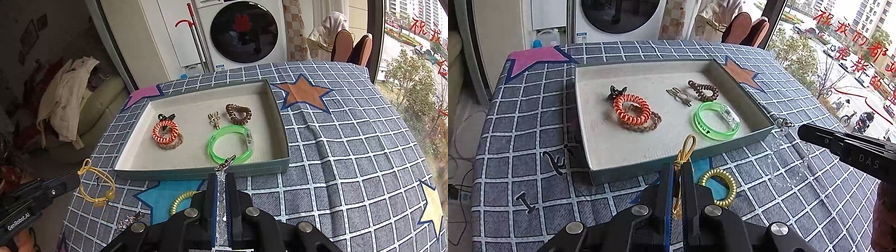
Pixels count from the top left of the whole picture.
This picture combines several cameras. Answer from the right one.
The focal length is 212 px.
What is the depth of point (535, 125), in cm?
26.1
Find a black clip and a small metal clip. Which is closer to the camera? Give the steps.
Black clip: at (617, 92), depth ≈ 31.9 cm
Small metal clip: at (679, 96), depth ≈ 37.1 cm
Comparison: 31.9 < 37.1
Closer to the camera: black clip
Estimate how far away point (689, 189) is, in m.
0.09
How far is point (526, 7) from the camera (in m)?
0.79
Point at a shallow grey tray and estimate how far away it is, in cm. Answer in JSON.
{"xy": [641, 166], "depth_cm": 22.9}
